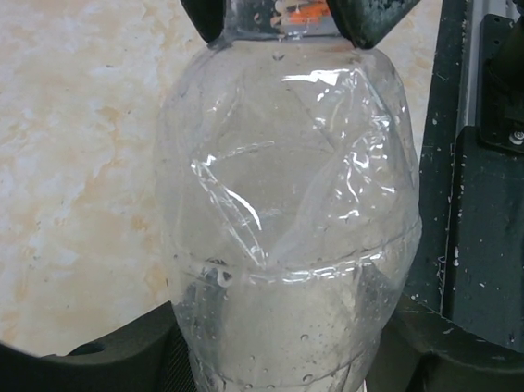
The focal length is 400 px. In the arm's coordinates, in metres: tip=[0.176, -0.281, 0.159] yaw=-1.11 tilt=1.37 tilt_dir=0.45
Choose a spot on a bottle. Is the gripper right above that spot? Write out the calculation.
Bottle: at (289, 168)
Where the gripper would land: (273, 350)
Offset right in the image ≈ -0.008 m (measured parallel to the ground, though from here the point appears right of the landing spot)
Offset up in the image ≈ -0.013 m (measured parallel to the ground, though from here the point appears above the landing spot)
Image right, in the arm's axes = (cos(yaw), sin(yaw)) = (cos(-1.11), sin(-1.11)) = (0.445, -0.896)
Image up, in the arm's axes = (-sin(yaw), cos(yaw)) = (0.896, 0.445)
Move = offset right × image right + offset up × image up = -0.008 × (0.445, -0.896) + (-0.013) × (0.896, 0.445) = (-0.015, 0.001) m
Goal = tip + move = (0.176, -0.281) + (-0.015, 0.001) = (0.161, -0.280) m
Distance to move = √((-0.015)² + 0.001²) = 0.015 m
Lined up (within 0.02 m)? 0.015 < 0.02, so yes
